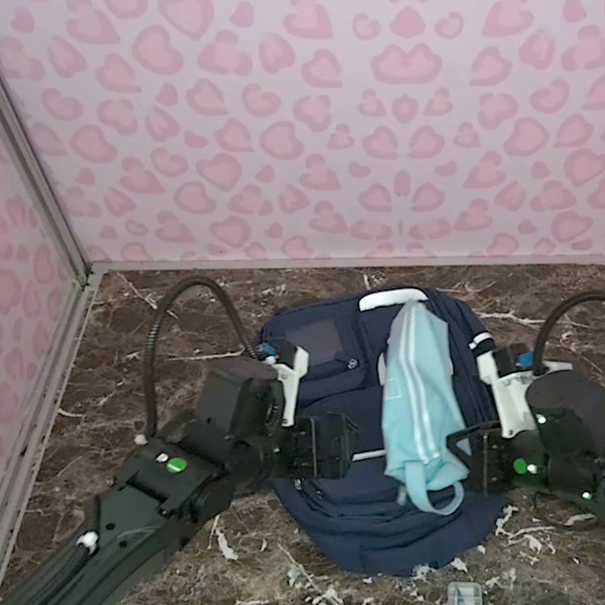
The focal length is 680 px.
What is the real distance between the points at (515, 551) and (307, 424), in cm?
38.1
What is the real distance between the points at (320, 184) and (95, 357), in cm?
46.8
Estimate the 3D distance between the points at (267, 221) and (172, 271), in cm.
20.0
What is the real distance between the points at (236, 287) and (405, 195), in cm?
34.1
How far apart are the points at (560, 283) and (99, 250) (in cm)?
84.3
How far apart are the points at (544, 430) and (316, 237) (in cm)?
72.4
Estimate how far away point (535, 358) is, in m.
0.665
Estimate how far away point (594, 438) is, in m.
0.564
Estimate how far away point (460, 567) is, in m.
0.880
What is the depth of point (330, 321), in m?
1.070
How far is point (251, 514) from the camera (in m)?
0.931
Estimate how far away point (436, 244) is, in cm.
124.7
